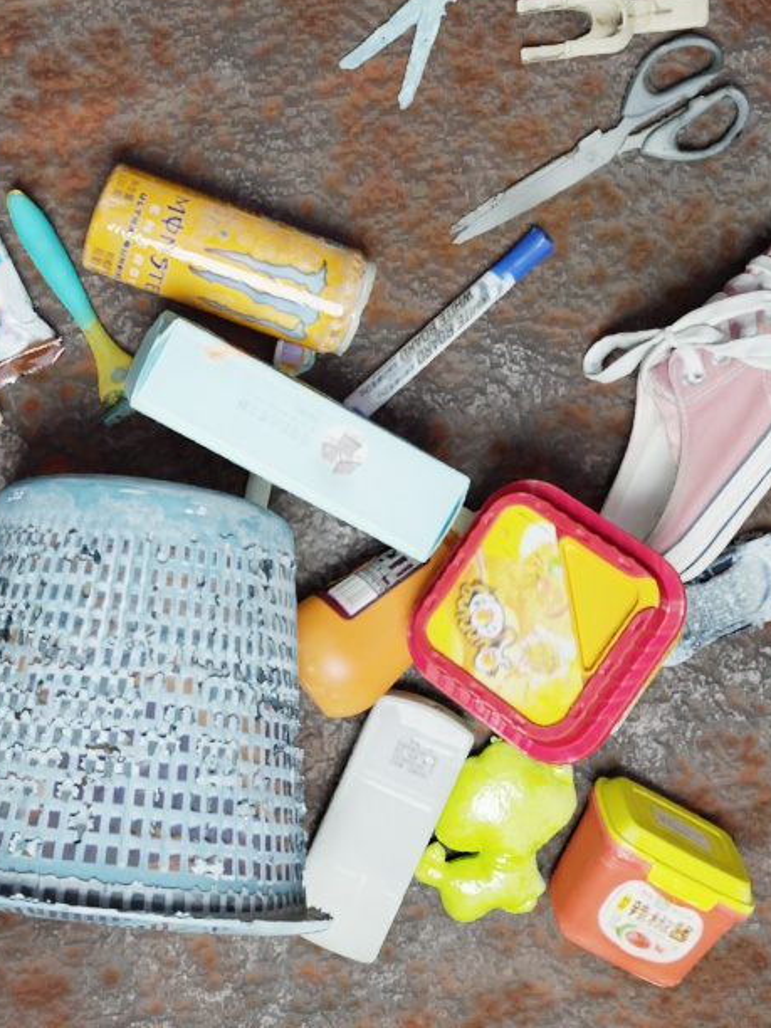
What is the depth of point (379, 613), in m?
0.790
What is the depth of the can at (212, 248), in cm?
80.2
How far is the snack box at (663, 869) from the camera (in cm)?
83.9
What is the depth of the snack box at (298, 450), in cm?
78.3
